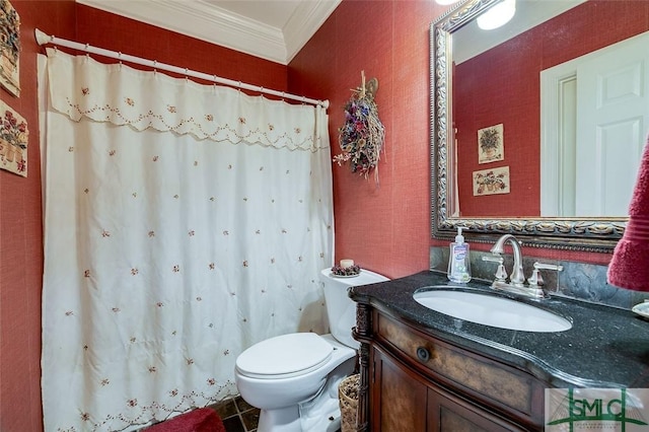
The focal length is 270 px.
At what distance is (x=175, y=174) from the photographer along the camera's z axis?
1504 millimetres

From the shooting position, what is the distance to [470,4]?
0.99 metres

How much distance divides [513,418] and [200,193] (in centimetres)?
159

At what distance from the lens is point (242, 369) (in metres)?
1.17

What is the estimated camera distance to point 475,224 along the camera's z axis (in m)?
0.99

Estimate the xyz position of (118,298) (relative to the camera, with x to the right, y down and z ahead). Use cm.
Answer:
(-106, 42, 138)

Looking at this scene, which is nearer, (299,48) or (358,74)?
(358,74)

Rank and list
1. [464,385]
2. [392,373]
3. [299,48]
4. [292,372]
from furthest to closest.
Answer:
[299,48], [292,372], [392,373], [464,385]

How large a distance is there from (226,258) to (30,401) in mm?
955

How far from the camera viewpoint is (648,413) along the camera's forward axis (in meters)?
0.36

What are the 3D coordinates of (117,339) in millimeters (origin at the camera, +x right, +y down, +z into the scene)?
(-1062, 631, 1387)

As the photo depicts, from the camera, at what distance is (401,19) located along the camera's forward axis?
128cm

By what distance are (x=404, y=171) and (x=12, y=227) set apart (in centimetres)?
155

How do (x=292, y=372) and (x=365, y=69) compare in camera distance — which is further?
(x=365, y=69)

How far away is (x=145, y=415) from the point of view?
1.43 metres

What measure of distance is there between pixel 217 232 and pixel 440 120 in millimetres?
1312

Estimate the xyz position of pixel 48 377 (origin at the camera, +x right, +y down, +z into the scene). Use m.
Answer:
(-1.26, 0.74, 1.24)

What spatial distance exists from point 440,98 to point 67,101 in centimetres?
167

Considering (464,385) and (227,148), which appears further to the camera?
(227,148)

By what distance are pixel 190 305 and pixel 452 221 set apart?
4.72 ft

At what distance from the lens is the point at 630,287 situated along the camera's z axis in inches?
17.4

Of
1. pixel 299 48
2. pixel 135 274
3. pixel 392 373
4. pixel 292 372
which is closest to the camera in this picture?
pixel 392 373

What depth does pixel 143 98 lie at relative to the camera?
1.42 m
